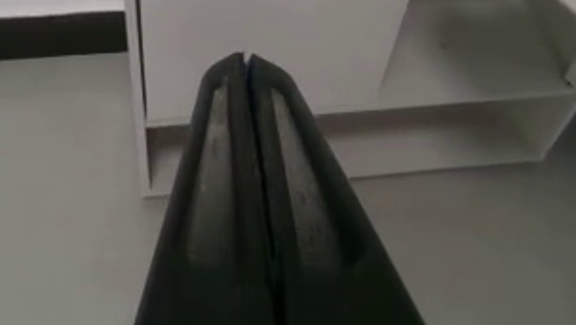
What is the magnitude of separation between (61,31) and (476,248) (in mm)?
533

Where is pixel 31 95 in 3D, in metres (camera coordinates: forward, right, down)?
(0.700, -0.307, -0.078)

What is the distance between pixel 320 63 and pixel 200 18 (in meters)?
0.125

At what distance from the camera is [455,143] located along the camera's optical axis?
0.748m

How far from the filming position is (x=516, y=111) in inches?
30.17

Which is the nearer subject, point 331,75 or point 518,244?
point 331,75

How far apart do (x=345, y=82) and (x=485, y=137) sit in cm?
25.9

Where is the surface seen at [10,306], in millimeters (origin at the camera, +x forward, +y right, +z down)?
(575, -267, 140)

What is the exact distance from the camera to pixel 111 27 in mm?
732

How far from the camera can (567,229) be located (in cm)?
72.9

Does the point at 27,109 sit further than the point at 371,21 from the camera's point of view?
Yes

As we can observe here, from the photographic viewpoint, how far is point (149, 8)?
17.64 inches

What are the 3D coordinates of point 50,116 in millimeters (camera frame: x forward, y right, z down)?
(691, -279, -53)

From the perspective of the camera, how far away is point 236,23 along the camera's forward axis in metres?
0.484

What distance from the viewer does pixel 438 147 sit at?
74.3cm

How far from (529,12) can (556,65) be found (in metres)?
0.077

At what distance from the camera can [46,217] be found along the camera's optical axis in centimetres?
62.9

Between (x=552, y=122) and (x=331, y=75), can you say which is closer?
(x=331, y=75)

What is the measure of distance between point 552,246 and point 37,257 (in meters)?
0.541

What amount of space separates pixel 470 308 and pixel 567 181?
0.214 meters

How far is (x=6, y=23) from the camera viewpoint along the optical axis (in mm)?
691
